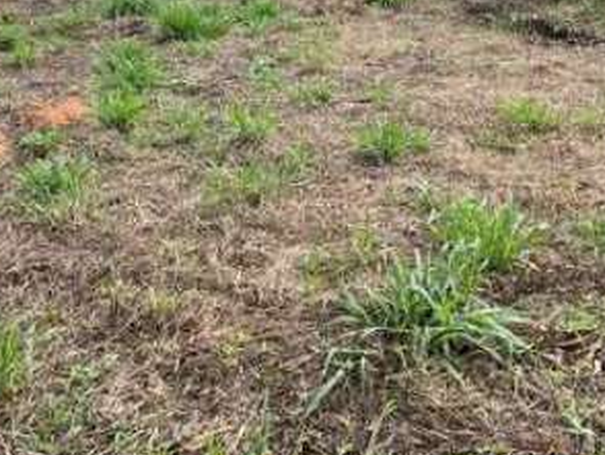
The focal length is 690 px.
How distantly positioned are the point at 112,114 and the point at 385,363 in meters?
2.67

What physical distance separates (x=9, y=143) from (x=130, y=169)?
0.89 meters

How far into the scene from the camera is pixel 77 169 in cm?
360

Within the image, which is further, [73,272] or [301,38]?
[301,38]

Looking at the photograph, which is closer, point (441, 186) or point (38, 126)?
point (441, 186)

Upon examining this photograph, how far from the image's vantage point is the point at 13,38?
245 inches

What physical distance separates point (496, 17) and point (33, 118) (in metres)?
4.43

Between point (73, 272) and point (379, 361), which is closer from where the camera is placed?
point (379, 361)

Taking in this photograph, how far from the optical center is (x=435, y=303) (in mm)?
2227

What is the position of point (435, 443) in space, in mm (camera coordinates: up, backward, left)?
(-578, -1943, -371)

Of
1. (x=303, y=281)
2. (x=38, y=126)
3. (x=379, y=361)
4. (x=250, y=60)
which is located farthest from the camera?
(x=250, y=60)

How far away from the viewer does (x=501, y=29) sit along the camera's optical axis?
6.26 m

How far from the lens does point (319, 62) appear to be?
538 cm

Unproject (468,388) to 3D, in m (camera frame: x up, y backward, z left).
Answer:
(-0.47, -2.08, -0.50)

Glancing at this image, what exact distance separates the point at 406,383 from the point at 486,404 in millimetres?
241

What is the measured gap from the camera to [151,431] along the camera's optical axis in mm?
2109

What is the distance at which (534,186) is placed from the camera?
3.22 metres

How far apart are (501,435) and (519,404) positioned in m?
0.14

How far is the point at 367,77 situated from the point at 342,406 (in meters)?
3.42

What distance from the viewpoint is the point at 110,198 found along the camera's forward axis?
3388 millimetres

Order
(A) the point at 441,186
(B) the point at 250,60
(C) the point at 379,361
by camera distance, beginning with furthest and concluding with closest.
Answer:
1. (B) the point at 250,60
2. (A) the point at 441,186
3. (C) the point at 379,361

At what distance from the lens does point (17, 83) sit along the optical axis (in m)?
5.25

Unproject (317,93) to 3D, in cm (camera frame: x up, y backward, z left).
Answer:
(92, -464, -11)
